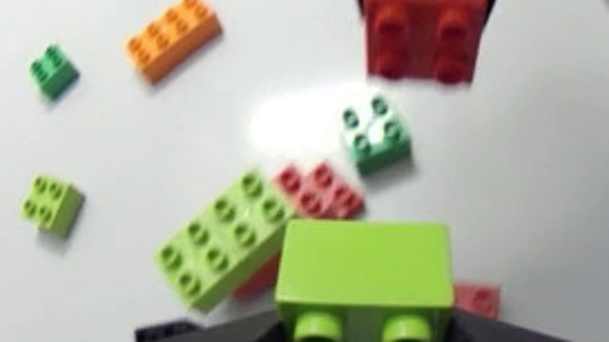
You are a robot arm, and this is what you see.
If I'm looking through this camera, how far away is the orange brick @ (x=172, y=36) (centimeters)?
about 32.2 cm
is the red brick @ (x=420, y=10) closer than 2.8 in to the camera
no
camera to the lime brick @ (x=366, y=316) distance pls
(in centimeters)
about 8.9 cm
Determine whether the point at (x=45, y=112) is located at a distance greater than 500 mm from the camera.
no
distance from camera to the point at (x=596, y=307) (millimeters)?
about 206 mm
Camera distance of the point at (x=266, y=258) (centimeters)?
about 22.4 cm
